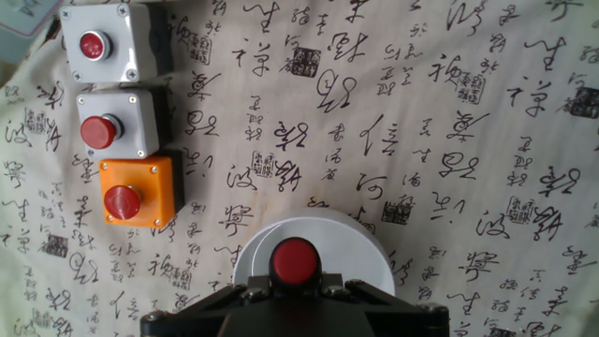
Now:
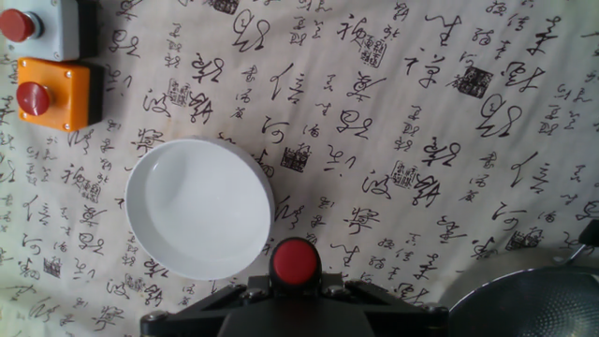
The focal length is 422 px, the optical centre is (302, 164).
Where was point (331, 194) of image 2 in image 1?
[442, 242]
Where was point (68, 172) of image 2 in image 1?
[155, 263]
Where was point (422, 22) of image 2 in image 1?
[522, 50]
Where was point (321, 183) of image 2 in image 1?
[429, 233]
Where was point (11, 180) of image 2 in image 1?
[95, 279]
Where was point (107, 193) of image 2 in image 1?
[198, 277]
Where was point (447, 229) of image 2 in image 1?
[575, 259]
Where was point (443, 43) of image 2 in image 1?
[547, 68]
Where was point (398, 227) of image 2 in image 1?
[520, 265]
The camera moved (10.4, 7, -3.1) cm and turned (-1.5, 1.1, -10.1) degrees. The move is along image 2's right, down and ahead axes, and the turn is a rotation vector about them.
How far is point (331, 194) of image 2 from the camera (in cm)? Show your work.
Match in image 1: (442, 242)
Lens distortion: small
Corrected for the turn = (442, 242) rotated by (1.5, -1.1, 10.1) degrees = (418, 253)
Shift in x = 418 - 331 = 87 px
Pixels from centre = 418 - 302 = 116 px
Depth = (focal length × move right - pixels from centre × move ahead) / shift = (422 × 10.4 - 116 × (-3.1)) / 87 = (4388.8 - (-359.6)) / 87 = 4748.4 / 87 = 54.6 cm
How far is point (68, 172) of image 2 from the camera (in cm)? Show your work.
Match in image 1: (155, 263)
Lens distortion: small
Corrected for the turn = (155, 263) rotated by (1.5, -1.1, 10.1) degrees = (132, 224)
Shift in x = 132 - 68 = 64 px
Pixels from centre = 132 - 302 = -170 px
Depth = (focal length × move right - pixels from centre × move ahead) / shift = (422 × 10.4 - (-170) × (-3.1)) / 64 = (4388.8 - 527) / 64 = 3861.8 / 64 = 60.3 cm
